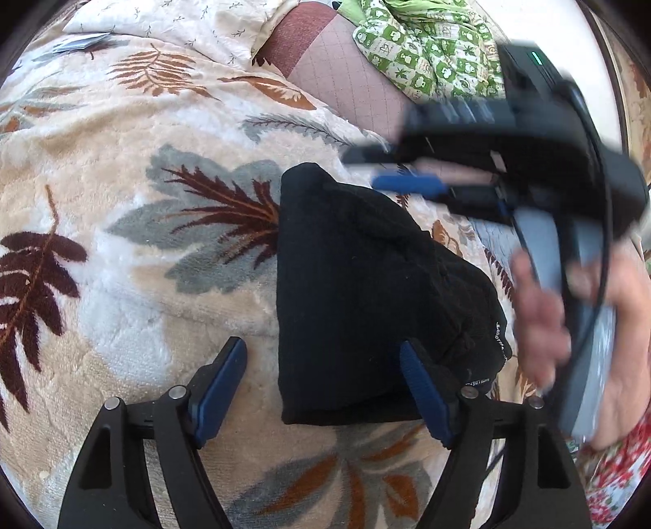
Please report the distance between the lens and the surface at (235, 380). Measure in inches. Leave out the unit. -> 3.5
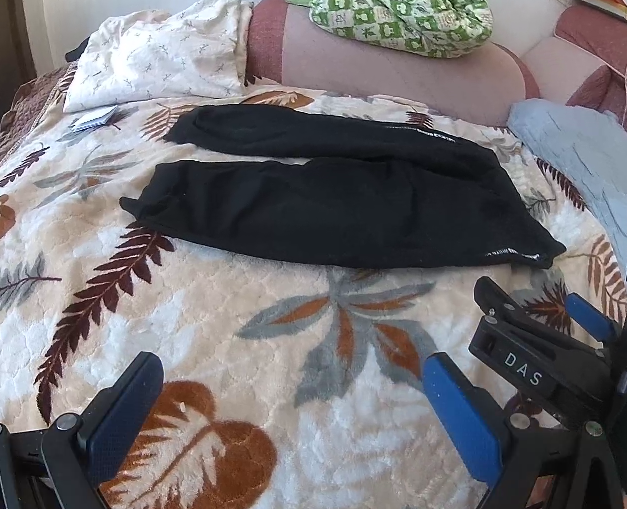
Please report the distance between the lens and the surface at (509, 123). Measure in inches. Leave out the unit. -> 24.0
